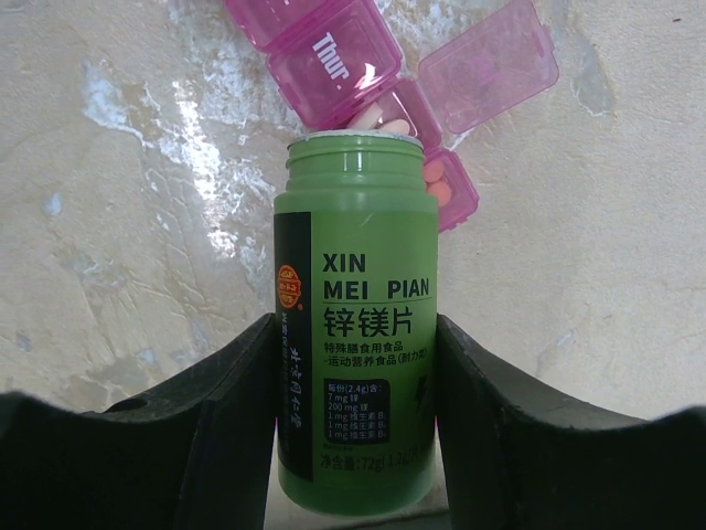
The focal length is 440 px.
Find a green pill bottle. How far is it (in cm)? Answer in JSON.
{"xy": [356, 214], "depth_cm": 10.9}
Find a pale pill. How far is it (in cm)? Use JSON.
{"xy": [368, 116], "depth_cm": 15.4}
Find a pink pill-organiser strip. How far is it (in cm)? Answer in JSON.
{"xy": [334, 54], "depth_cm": 13.9}
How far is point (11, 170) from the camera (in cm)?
16.6
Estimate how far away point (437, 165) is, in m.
0.16
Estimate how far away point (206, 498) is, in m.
0.07
